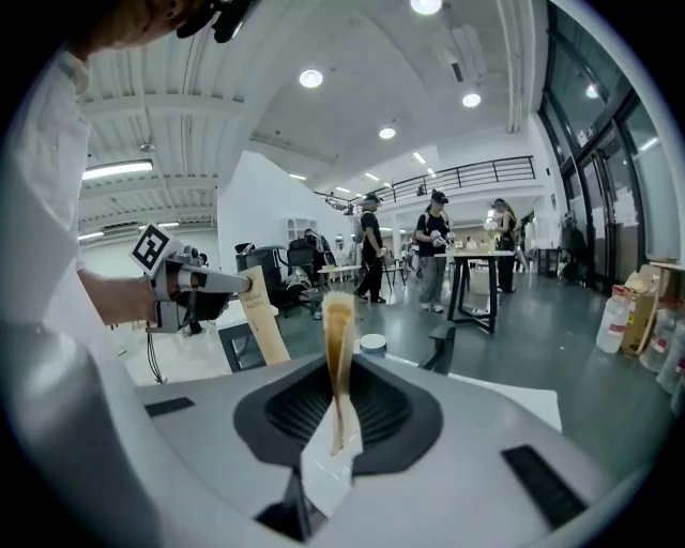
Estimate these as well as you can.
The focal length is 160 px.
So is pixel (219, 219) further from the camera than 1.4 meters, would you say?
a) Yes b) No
a
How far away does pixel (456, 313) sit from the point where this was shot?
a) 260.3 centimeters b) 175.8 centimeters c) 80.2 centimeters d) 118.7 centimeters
b
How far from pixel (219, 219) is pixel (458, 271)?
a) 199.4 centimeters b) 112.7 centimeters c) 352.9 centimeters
c
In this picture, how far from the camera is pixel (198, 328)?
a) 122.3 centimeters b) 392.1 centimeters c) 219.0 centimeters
c
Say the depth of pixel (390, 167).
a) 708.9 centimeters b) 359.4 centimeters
a
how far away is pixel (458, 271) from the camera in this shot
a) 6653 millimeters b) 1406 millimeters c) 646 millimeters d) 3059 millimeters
b
